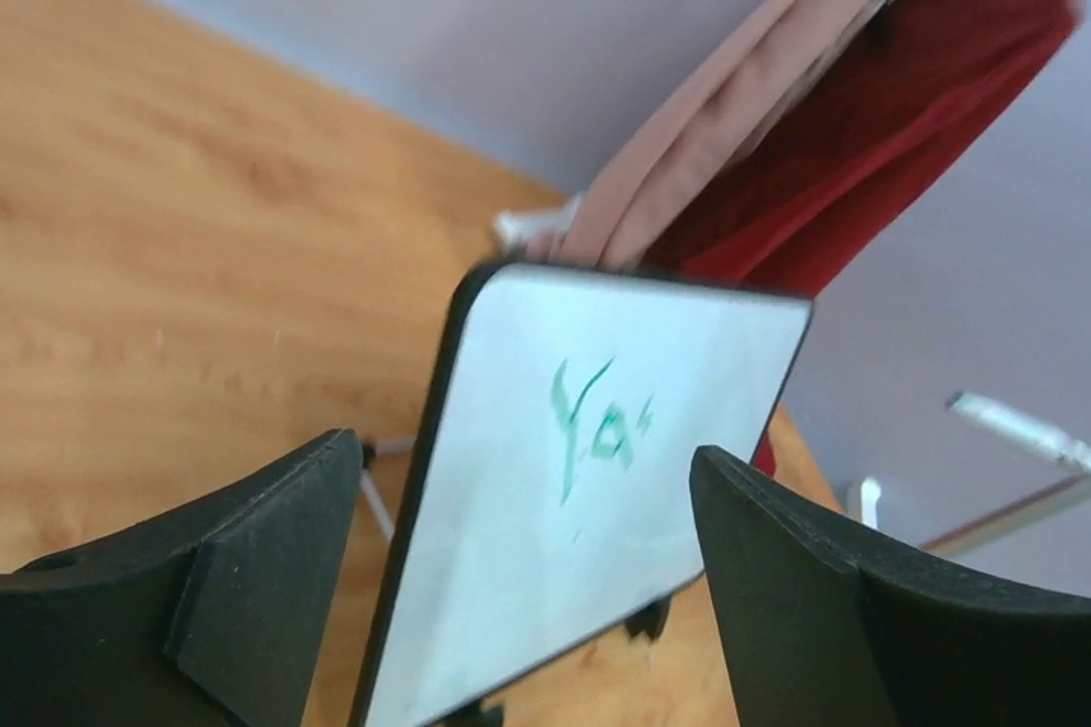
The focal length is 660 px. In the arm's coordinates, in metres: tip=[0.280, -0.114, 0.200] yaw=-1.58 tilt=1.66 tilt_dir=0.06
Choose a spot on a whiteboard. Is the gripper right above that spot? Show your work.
Whiteboard: pixel (605, 371)
Where the gripper would land: (223, 701)
Error right in the picture: about 0.066 m
Error up in the picture: about 0.099 m
Picture right, in the arm's axes = (cos(yaw), sin(yaw)) = (cos(-1.58), sin(-1.58)) = (-0.009, -1.000)
Picture up, in the arm's axes = (-sin(yaw), cos(yaw)) = (1.000, -0.009)
Move = error right * picture right + error up * picture up = 0.066 * (-0.009, -1.000) + 0.099 * (1.000, -0.009) = (0.098, -0.067) m
Goal = tip + move = (0.280, -0.114) + (0.098, -0.067) = (0.378, -0.181) m
Distance to move = sqrt(0.098^2 + (-0.067)^2) = 0.119 m
Lined up (within 0.02 m)? 0.119 >= 0.02, so no
